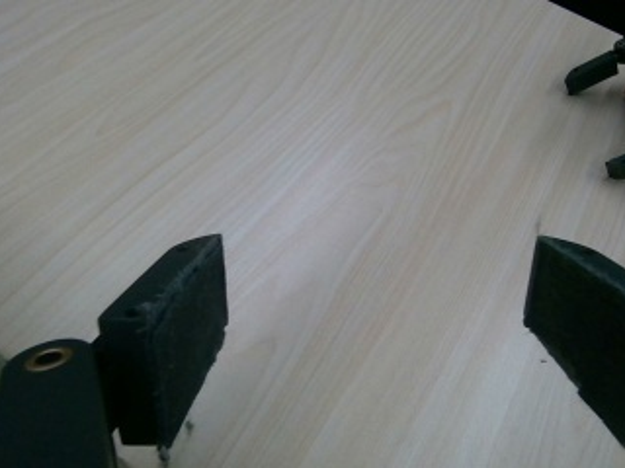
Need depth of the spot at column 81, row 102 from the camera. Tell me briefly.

Depth: 310 mm.

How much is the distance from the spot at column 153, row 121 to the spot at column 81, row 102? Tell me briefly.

About 54 mm.

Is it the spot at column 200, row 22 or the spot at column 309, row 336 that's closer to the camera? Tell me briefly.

It's the spot at column 309, row 336.

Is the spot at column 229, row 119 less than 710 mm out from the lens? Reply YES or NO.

YES

